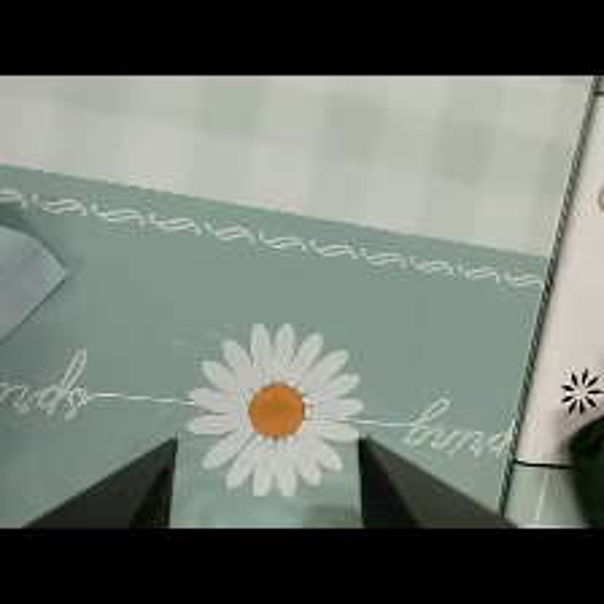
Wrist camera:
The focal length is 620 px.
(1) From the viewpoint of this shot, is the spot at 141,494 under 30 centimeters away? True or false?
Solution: True.
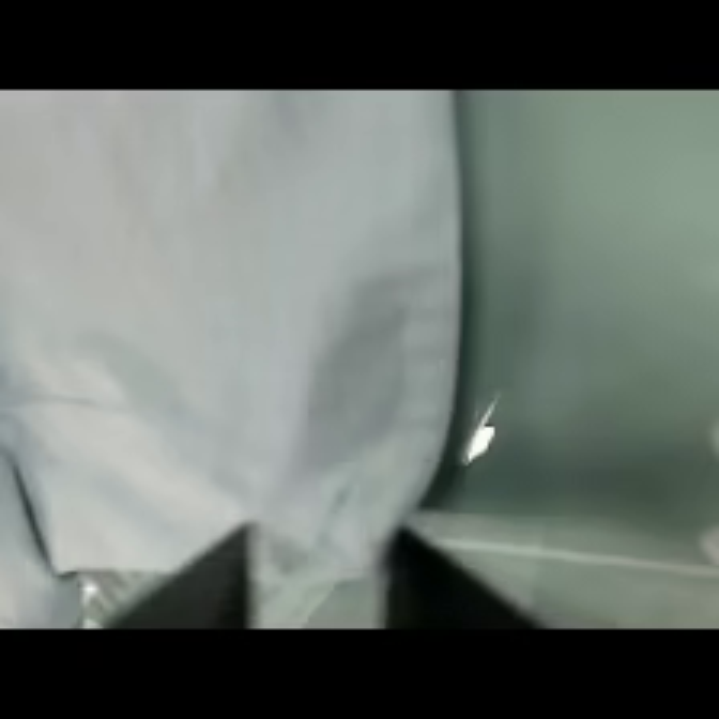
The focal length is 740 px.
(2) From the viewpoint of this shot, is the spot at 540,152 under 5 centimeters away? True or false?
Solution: False.
